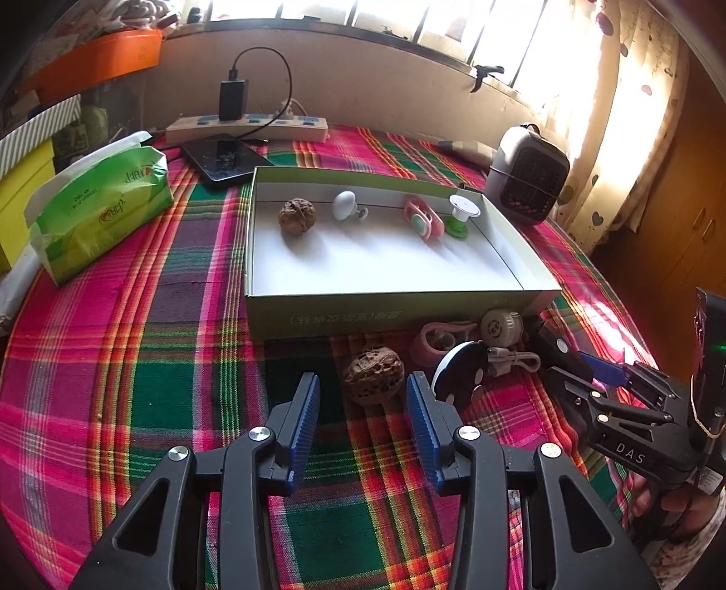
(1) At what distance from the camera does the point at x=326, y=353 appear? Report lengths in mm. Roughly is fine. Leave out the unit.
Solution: 148
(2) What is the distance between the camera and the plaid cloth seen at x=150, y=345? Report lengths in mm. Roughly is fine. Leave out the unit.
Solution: 121
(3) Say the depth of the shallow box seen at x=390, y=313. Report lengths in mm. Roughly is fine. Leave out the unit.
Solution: 150
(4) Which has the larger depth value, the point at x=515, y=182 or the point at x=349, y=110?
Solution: point at x=349, y=110
